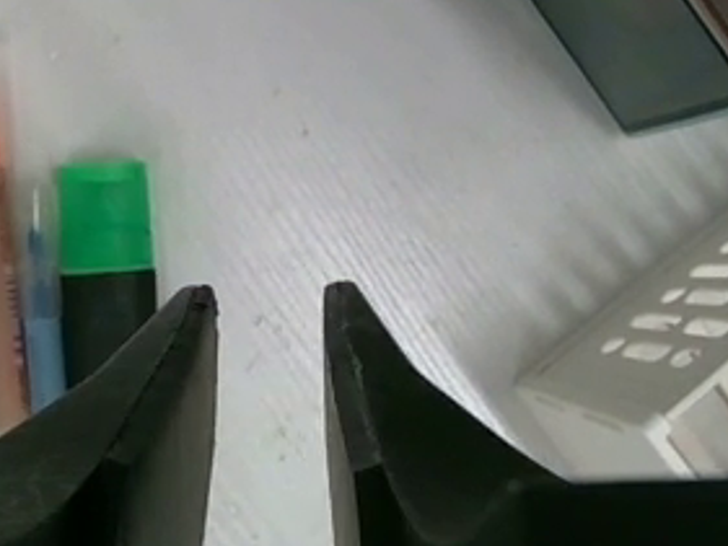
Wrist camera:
- The point at (x=138, y=487) or the point at (x=537, y=53): which one is nearer the camera?
- the point at (x=138, y=487)
- Camera-to-point at (x=643, y=298) range in m?
- about 0.320 meters
- Please report the distance between the lens and the point at (x=382, y=446). I need it in m.
- about 0.088 meters
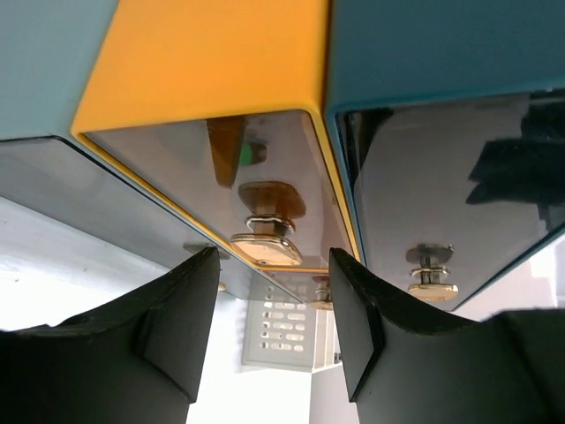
- The point at (x=309, y=64) or the point at (x=49, y=299): which one is nearer the camera?
- the point at (x=309, y=64)
- Camera-to-point at (x=287, y=340) range in m?
- about 0.416 meters
- Please report the distance between the lens and the point at (x=7, y=296). I need it in m.
- about 0.161 meters
